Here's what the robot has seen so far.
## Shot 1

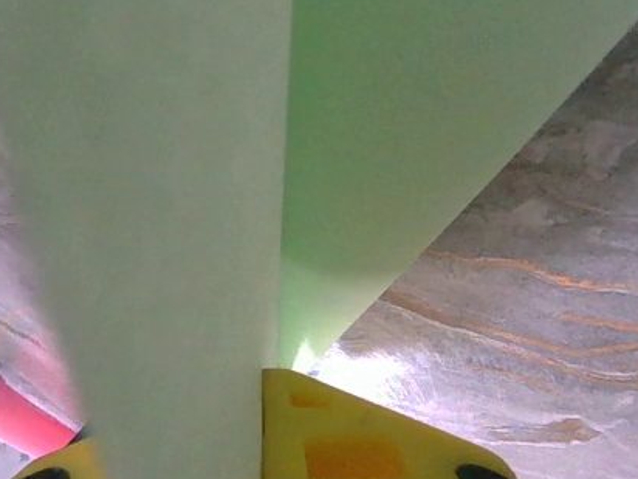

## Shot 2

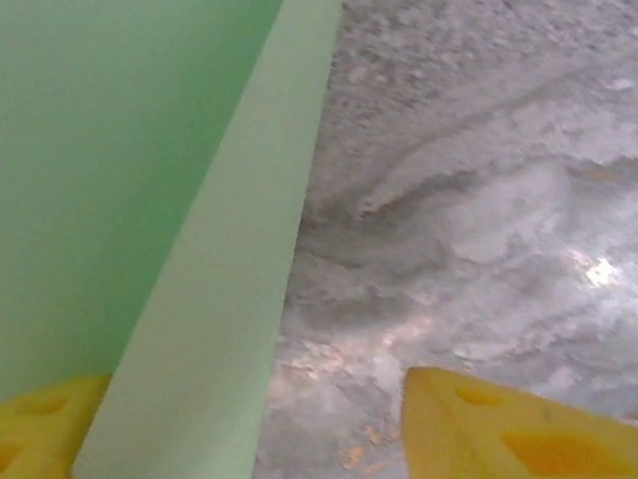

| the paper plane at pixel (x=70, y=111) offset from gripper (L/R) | 0.031 meters to the left |
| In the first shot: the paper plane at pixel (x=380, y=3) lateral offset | 0.014 meters to the right |
